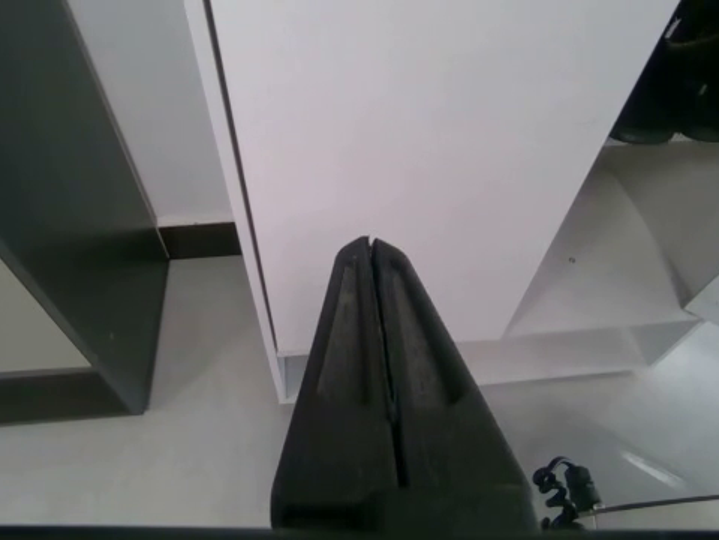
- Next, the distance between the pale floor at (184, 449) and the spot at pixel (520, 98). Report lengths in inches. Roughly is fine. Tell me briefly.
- Close to 20in.
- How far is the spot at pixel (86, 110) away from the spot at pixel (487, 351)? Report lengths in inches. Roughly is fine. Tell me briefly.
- roughly 21in
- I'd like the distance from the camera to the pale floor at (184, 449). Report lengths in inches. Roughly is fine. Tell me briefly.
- Maybe 22in.
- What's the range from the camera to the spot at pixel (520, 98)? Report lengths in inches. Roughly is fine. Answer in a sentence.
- The depth is 11in.
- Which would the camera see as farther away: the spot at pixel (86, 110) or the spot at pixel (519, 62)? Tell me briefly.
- Farther: the spot at pixel (86, 110)
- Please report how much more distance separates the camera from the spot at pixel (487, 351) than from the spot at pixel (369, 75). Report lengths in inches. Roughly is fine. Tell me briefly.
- Around 14in, I think.
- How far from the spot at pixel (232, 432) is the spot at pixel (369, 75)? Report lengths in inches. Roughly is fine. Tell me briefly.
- Approximately 18in.
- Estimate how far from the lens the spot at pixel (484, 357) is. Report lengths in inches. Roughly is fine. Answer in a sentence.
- That's 24in.
